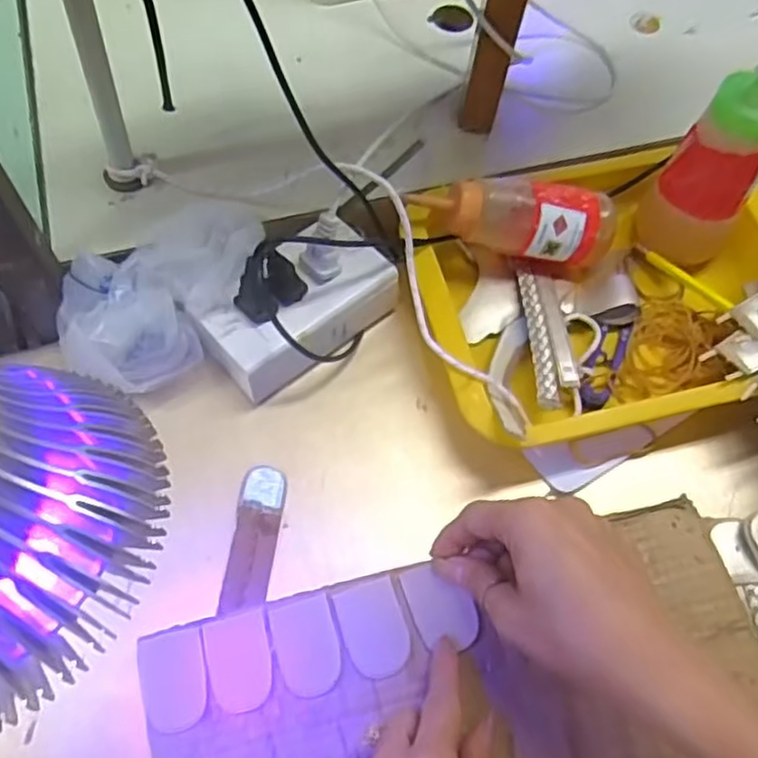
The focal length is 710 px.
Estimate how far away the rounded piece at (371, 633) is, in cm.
37.2
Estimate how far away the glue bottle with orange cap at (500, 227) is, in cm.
47.9
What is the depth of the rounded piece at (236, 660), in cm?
36.9
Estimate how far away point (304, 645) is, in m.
0.368
